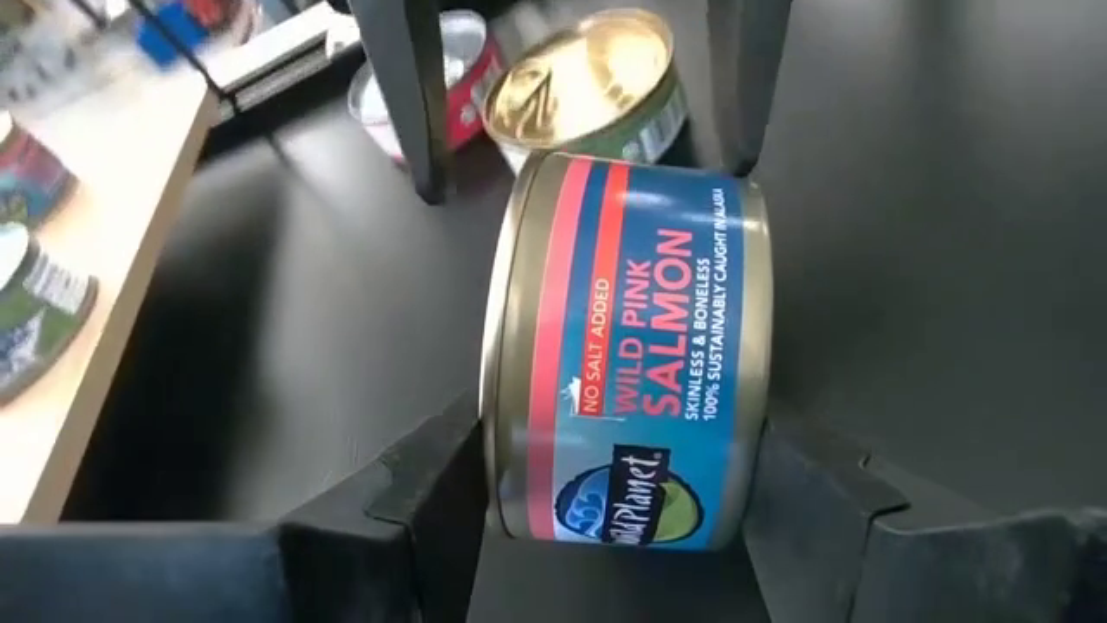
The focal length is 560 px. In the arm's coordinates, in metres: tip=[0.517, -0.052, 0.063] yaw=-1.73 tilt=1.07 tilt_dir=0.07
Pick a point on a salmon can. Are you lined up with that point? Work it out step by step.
Salmon can: pixel (628, 321)
Going straight down, the gripper lands at: (609, 414)
Error right in the picture: about 0.014 m
Error up in the picture: about -0.003 m
Picture right, in the arm's axes = (cos(yaw), sin(yaw)) = (cos(-1.73), sin(-1.73)) = (-0.159, -0.987)
Picture up, in the arm's axes = (-sin(yaw), cos(yaw)) = (0.987, -0.159)
Move = error right * picture right + error up * picture up = 0.014 * (-0.159, -0.987) + (-0.003) * (0.987, -0.159) = (-0.005, -0.013) m
Goal = tip + move = (0.517, -0.052) + (-0.005, -0.013) = (0.512, -0.065) m
Length of the move = sqrt((-0.005)^2 + (-0.013)^2) = 0.014 m
Lined up (within 0.02 m)? 0.014 < 0.02, so yes
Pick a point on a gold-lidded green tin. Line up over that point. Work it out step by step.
Gold-lidded green tin: pixel (47, 295)
Going straight down, the gripper lands at: (609, 414)
Error right in the picture: about -0.246 m
Error up in the picture: about 0.106 m
Picture right, in the arm's axes = (cos(yaw), sin(yaw)) = (cos(-1.73), sin(-1.73)) = (-0.159, -0.987)
Picture up, in the arm's axes = (-sin(yaw), cos(yaw)) = (0.987, -0.159)
Move = error right * picture right + error up * picture up = -0.246 * (-0.159, -0.987) + 0.106 * (0.987, -0.159) = (0.144, 0.226) m
Goal = tip + move = (0.517, -0.052) + (0.144, 0.226) = (0.661, 0.174) m
Length of the move = sqrt(0.144^2 + 0.226^2) = 0.268 m
Already lined up (within 0.02 m)? 0.268 >= 0.02, so no
